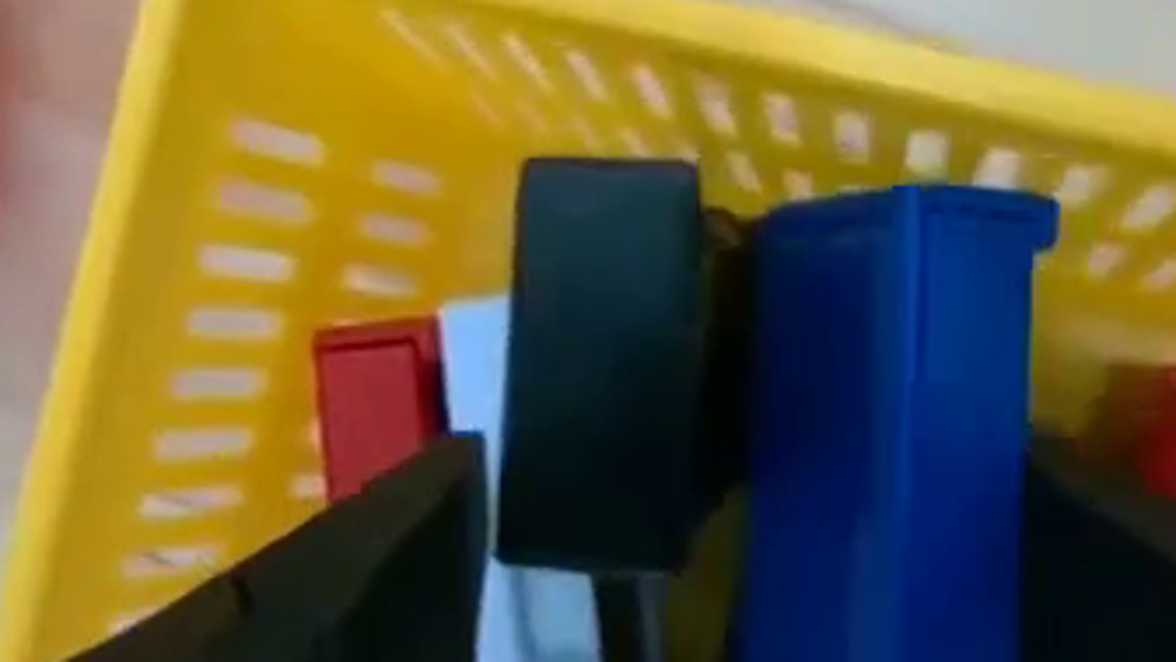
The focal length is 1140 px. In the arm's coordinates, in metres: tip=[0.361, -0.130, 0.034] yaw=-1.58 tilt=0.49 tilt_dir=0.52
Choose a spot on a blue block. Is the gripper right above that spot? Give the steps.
Blue block: at (894, 495)
Spot straight below the gripper: (751, 482)
Offset right in the image ≈ 0.014 m
Offset up in the image ≈ 0.001 m
Image right, in the arm's axes = (cos(yaw), sin(yaw)) = (cos(-1.58), sin(-1.58)) = (-0.009, -1.000)
Image up, in the arm's axes = (-sin(yaw), cos(yaw)) = (1.000, -0.009)
Move = offset right × image right + offset up × image up = 0.014 × (-0.009, -1.000) + 0.001 × (1.000, -0.009) = (0.001, -0.014) m
Target = tip + move = (0.361, -0.130) + (0.001, -0.014) = (0.362, -0.144) m
Length of the move = √(0.001² + (-0.014)²) = 0.014 m
Lined up (within 0.02 m)? 0.014 < 0.02, so yes
